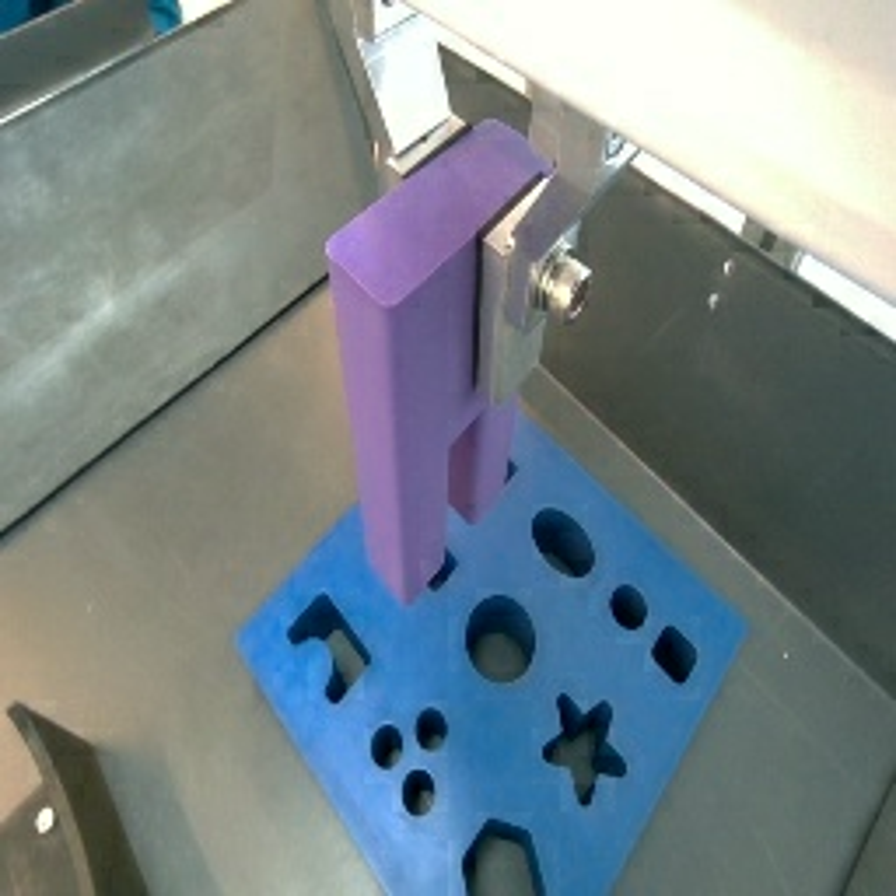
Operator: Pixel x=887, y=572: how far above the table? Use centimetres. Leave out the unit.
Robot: 6.0
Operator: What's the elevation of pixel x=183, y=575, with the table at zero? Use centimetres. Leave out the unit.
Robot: 0.0
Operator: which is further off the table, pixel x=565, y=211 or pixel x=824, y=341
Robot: pixel x=565, y=211
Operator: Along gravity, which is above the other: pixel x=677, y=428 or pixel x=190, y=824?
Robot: pixel x=677, y=428
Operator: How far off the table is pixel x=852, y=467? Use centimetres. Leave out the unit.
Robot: 9.3
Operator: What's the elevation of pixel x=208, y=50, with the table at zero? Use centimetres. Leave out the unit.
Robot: 13.7
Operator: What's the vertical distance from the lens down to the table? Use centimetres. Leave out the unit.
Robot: 38.2
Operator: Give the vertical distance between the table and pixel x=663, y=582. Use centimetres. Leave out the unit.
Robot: 4.9
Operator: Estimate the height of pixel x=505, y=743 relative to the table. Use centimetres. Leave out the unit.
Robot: 5.0
